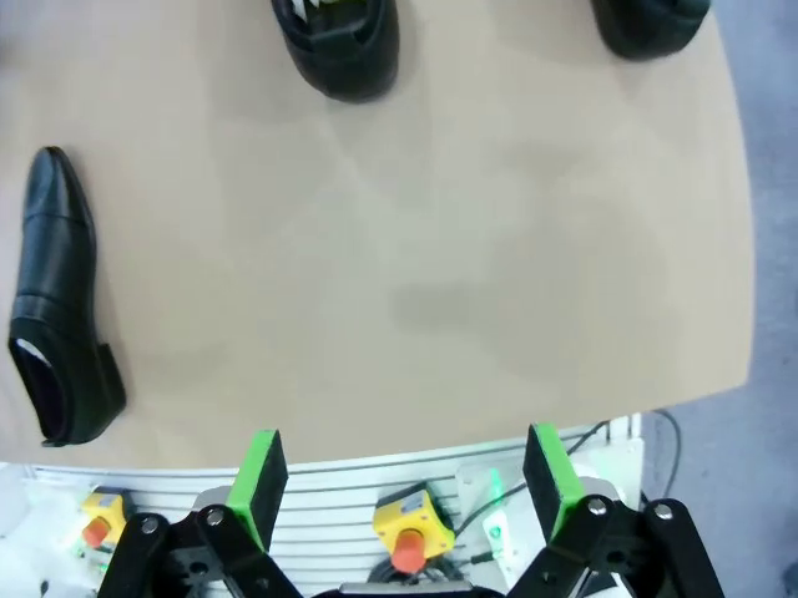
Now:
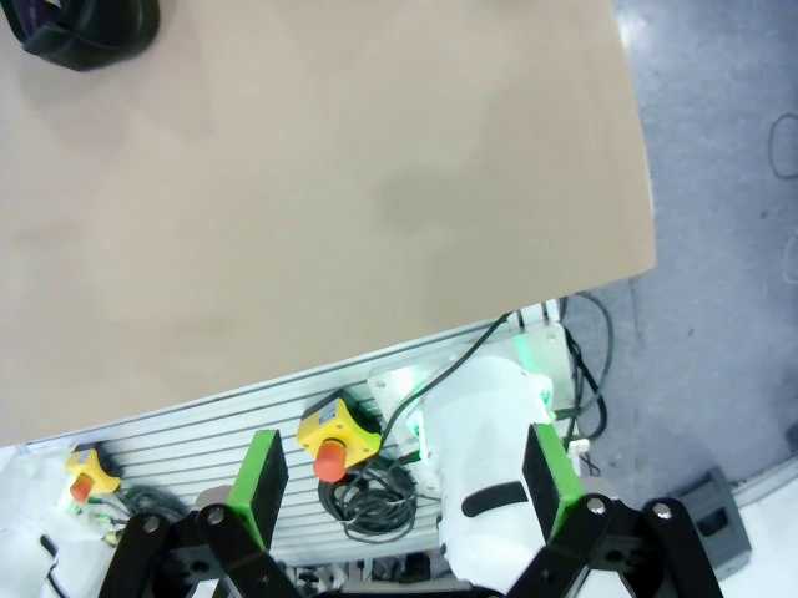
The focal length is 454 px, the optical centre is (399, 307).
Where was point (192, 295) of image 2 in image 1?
[349, 354]
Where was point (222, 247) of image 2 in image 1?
[400, 311]
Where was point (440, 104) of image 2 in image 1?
[623, 222]
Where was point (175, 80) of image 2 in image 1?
[398, 138]
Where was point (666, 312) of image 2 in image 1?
[685, 453]
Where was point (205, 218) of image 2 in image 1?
[391, 279]
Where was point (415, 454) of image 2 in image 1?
[485, 555]
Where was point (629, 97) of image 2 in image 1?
[749, 239]
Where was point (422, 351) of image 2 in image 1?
[514, 454]
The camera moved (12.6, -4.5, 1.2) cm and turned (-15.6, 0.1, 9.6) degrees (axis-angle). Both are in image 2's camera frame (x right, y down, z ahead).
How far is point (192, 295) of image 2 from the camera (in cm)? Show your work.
Match in image 1: (349, 354)
Lens distortion: too large to triangulate
Estimated depth ≈ 34.3 cm
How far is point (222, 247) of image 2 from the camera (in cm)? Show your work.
Match in image 1: (400, 311)
Lens distortion: too large to triangulate
Estimated depth ≈ 32.2 cm
